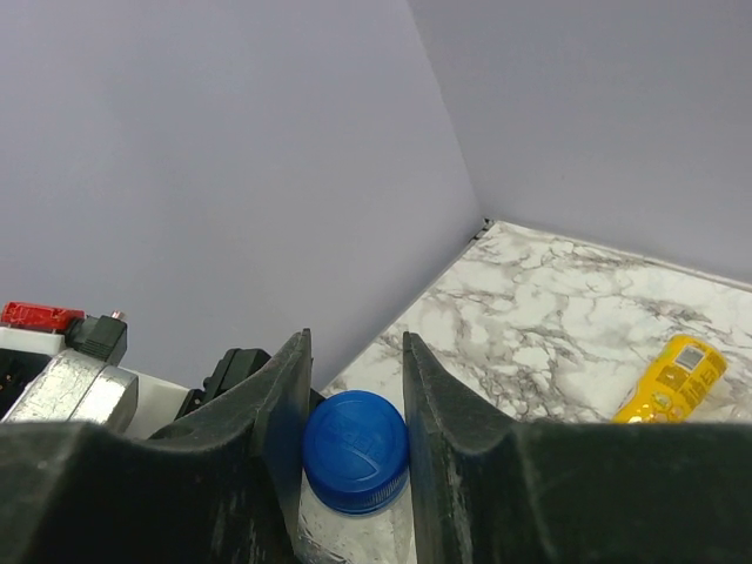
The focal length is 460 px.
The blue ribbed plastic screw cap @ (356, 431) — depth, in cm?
11.6
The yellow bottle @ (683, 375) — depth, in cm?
53.4
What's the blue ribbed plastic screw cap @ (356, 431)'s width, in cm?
2.6
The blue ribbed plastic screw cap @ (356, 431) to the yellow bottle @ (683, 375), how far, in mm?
557
